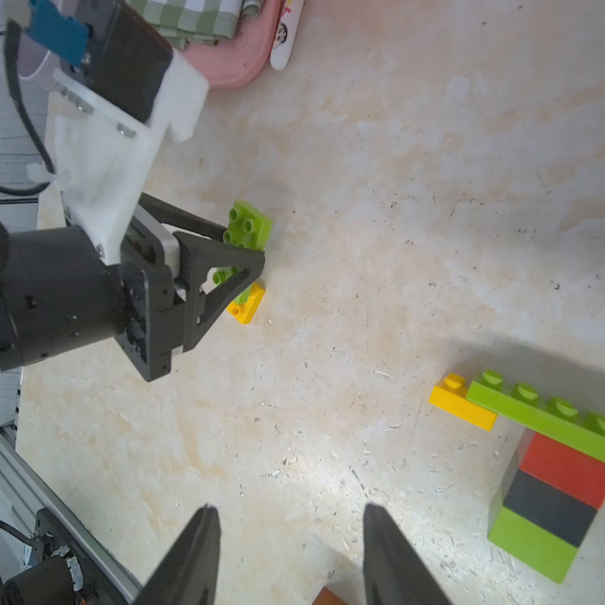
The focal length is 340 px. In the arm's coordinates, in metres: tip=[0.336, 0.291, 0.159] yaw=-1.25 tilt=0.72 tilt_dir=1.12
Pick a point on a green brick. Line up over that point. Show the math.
Green brick: at (590, 433)
Going straight down, the gripper lands at: (416, 409)
Error right in the image ≈ 0.081 m
Error up in the image ≈ 0.005 m (measured parallel to the ground, though from here the point appears below the landing spot)
Image right, in the arm's axes = (cos(yaw), sin(yaw)) = (cos(-1.25), sin(-1.25)) = (0.315, -0.949)
Image up, in the arm's axes = (-sin(yaw), cos(yaw)) = (0.949, 0.315)
Move = error right · image right + error up · image up = 0.081 · (0.315, -0.949) + 0.005 · (0.949, 0.315) = (0.030, -0.075) m
Goal = tip + move = (0.336, 0.291) + (0.030, -0.075) = (0.366, 0.216) m
Length of the move = √(0.030² + (-0.075)²) = 0.081 m
Already lined up (within 0.02 m)? 0.081 ≥ 0.02, so no
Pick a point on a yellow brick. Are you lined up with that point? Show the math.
Yellow brick: at (448, 394)
Going straight down, the gripper lands at: (416, 409)
Error right in the image ≈ 0.023 m
Error up in the image ≈ 0.016 m
Image right, in the arm's axes = (cos(yaw), sin(yaw)) = (cos(-1.25), sin(-1.25)) = (0.315, -0.949)
Image up, in the arm's axes = (-sin(yaw), cos(yaw)) = (0.949, 0.315)
Move = error right · image right + error up · image up = 0.023 · (0.315, -0.949) + 0.016 · (0.949, 0.315) = (0.022, -0.017) m
Goal = tip + move = (0.336, 0.291) + (0.022, -0.017) = (0.358, 0.274) m
Length of the move = √(0.022² + (-0.017)²) = 0.028 m
Lined up (within 0.02 m)? 0.028 ≥ 0.02, so no
